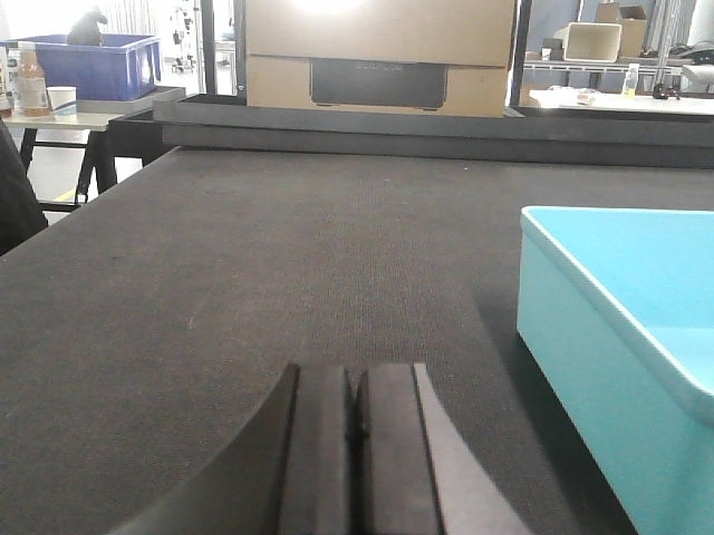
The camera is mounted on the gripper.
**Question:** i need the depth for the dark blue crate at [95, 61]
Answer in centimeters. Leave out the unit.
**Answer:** 161.1

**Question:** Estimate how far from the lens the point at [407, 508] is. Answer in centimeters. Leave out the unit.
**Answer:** 7.1

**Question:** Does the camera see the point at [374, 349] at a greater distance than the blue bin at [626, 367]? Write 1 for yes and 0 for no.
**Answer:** 1

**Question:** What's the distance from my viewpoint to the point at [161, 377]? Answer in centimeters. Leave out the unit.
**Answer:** 37.6

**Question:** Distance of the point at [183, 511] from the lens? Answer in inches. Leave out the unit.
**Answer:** 2.8

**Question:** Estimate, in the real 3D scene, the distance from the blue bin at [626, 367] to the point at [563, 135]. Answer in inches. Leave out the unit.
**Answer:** 33.5

